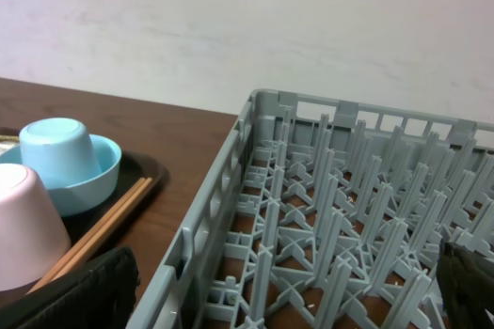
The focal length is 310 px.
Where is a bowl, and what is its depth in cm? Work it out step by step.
Pixel: (24, 234)
Edge pixels: (26, 167), (26, 284)
Size in pixels = 284 - 167 = 117 px
Actual size ~ 9.5 cm
Depth = focal length * actual size / size in pixels = 310 * 9.5 / 117 = 25.2 cm
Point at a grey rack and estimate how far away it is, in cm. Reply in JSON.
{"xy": [353, 223], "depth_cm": 37.0}
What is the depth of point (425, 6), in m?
0.491
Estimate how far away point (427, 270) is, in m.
0.317
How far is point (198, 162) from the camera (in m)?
0.455
